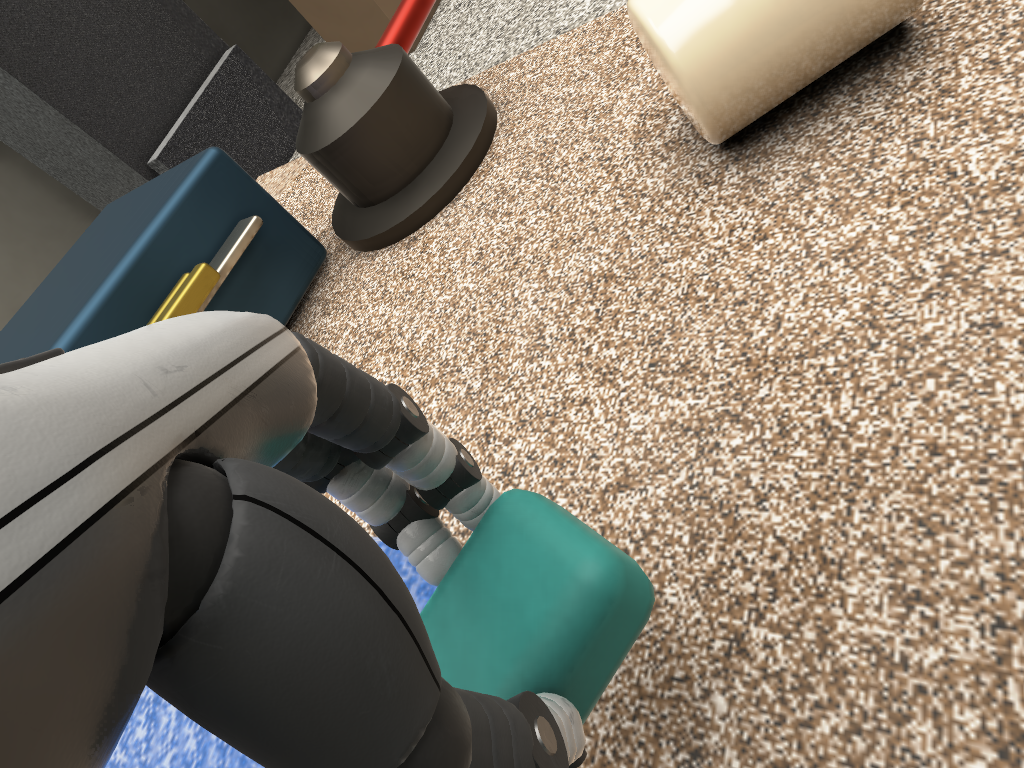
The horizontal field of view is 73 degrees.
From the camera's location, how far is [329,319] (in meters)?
0.475

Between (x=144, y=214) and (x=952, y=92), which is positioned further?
(x=144, y=214)

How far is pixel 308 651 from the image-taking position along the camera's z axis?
81mm

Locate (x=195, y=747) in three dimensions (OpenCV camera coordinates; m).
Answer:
(-0.139, 0.160, 0.305)

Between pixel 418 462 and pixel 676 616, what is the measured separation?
0.348ft

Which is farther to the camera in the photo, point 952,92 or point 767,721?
point 952,92

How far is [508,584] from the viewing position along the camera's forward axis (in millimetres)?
168

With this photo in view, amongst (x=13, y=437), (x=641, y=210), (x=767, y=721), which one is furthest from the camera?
(x=641, y=210)

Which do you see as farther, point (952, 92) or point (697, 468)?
point (952, 92)

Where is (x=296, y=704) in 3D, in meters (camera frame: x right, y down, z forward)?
(-0.025, 0.038, 0.082)

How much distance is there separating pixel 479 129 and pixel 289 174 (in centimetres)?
30.4

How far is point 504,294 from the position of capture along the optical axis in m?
0.371

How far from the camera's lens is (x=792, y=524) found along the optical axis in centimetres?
21.7

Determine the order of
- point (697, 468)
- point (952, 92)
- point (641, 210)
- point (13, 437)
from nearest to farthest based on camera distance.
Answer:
point (13, 437) < point (697, 468) < point (952, 92) < point (641, 210)

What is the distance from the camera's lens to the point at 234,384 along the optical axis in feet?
0.330

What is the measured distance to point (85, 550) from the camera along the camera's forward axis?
61 mm

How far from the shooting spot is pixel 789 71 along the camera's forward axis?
0.286m

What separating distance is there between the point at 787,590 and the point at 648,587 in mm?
66

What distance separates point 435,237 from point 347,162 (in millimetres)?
78

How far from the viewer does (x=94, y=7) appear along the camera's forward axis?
5.939ft

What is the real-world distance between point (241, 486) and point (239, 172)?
44.7 centimetres

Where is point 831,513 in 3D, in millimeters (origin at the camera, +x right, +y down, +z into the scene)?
(98, 40, 212)

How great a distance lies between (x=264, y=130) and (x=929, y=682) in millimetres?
2262
